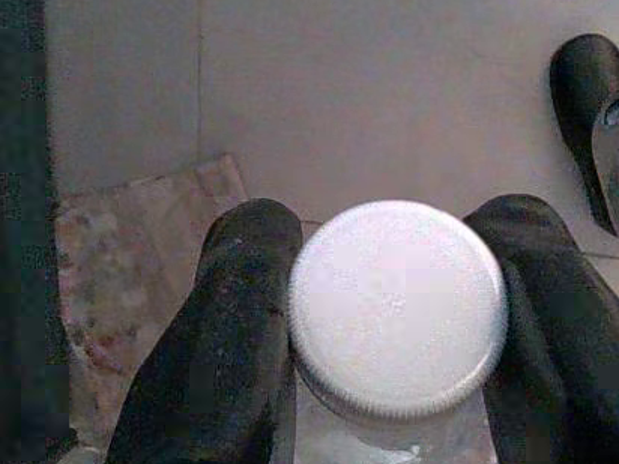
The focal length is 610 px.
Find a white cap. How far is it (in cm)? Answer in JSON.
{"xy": [398, 298], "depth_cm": 7.5}
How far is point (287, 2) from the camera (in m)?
0.67
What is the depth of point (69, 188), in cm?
78.5
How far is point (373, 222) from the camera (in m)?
0.08
